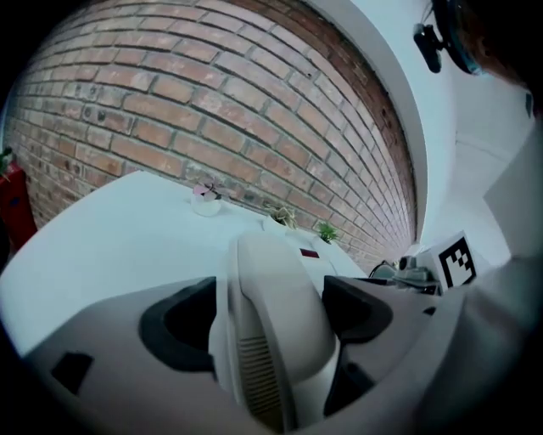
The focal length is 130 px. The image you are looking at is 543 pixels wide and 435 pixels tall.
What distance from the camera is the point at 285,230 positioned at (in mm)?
288

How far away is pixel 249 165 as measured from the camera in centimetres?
31.9

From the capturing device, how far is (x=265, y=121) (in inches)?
10.84

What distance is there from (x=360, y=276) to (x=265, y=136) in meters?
0.546

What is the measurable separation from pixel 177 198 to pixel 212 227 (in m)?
0.105

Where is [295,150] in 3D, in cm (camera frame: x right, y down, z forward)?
(6.9, -18.3, 33.5)

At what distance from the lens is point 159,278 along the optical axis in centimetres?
10.1

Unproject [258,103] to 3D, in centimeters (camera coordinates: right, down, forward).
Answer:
(-3.1, -27.1, 24.9)

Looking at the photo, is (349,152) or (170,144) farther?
(349,152)

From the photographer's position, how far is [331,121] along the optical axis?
0.318 meters

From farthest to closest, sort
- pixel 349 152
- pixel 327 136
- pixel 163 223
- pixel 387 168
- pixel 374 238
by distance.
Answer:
1. pixel 374 238
2. pixel 387 168
3. pixel 349 152
4. pixel 327 136
5. pixel 163 223

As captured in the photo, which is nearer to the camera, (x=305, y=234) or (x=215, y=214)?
(x=215, y=214)

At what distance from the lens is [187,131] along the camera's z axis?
233 mm

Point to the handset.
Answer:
(272, 305)

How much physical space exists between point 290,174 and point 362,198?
40.5cm

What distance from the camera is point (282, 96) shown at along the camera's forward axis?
25.3cm

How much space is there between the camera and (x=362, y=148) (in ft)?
1.295

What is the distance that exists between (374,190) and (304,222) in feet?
1.378
